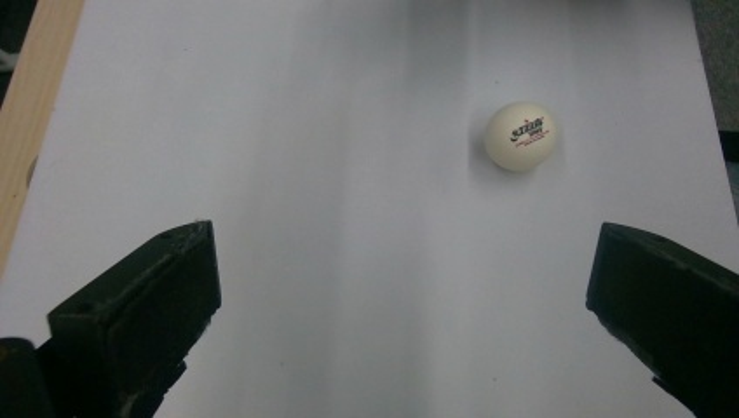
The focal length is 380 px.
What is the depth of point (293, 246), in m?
0.252
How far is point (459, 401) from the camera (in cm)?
20.8
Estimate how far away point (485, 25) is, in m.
0.268
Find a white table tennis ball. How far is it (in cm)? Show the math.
Location: (522, 133)
Opposite edges: (494, 161), (546, 110)
Apparent size = √((546 - 494)² + (161 - 110)²) = 73 px
Real size ≈ 3.8 cm
Depth = focal length · real size / apparent size = 380 · 3.8 / 73 = 19.8 cm
